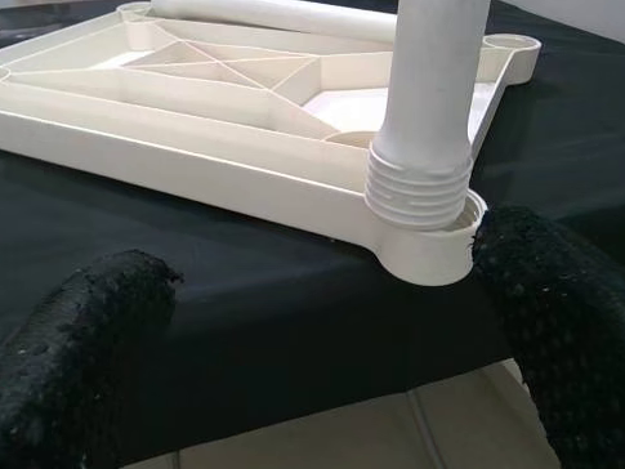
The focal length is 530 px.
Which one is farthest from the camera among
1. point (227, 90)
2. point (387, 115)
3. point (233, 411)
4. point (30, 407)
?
point (227, 90)

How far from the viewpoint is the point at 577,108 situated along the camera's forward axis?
1.562 ft

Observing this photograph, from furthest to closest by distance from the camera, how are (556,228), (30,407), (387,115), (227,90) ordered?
(227,90), (387,115), (556,228), (30,407)

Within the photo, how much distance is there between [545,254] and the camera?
80 millimetres

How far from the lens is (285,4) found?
56.3 cm

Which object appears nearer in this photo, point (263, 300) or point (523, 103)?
point (263, 300)

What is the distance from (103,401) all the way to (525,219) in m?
0.070

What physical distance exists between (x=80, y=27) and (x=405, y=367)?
1.780 feet

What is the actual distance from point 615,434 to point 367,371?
0.872ft

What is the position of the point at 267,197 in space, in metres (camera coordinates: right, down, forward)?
(-0.027, -0.022, 0.310)

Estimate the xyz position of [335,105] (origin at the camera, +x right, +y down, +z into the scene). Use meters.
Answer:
(0.020, -0.113, 0.462)

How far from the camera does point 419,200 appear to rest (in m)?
0.250

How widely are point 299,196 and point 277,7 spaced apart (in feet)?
1.142

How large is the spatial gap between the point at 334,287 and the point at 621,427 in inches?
9.02

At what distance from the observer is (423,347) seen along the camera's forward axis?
1.063ft

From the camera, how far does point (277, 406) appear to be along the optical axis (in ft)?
1.051

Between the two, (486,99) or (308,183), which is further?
(486,99)

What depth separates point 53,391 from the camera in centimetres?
6.0

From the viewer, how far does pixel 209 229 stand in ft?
1.057

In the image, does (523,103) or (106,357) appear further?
(523,103)

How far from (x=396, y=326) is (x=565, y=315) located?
240 millimetres

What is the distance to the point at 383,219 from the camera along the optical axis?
0.877 feet

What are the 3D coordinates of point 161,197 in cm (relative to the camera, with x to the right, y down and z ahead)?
(-10.1, -2.5, 35.2)
